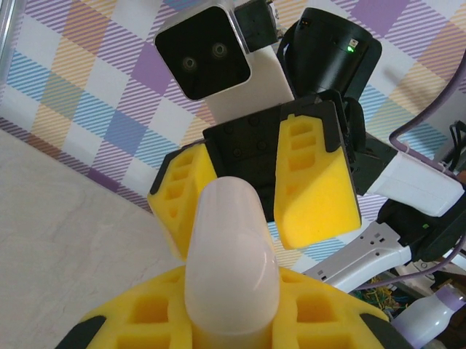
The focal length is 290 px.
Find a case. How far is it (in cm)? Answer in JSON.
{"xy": [229, 262], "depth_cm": 5.8}
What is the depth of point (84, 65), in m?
0.668
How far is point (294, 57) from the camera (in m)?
0.219
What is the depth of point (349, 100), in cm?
23.8
